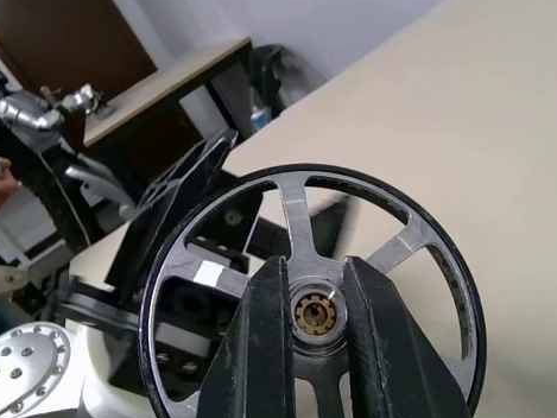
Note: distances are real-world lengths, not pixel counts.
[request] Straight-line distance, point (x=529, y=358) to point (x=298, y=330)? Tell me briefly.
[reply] ~0.179 m
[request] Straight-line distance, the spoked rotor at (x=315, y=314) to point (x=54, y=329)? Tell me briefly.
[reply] ~0.186 m
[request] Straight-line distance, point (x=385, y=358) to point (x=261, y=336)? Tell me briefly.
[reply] ~0.019 m
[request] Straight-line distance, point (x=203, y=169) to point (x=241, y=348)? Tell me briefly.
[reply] ~0.079 m
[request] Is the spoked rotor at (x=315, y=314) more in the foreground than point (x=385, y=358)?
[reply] Nope.
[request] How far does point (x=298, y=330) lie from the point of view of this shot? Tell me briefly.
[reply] 0.092 m.
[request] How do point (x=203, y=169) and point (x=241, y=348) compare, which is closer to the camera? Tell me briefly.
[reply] Point (x=241, y=348).
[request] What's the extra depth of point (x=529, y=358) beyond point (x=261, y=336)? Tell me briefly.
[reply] Depth difference is 0.151 m.
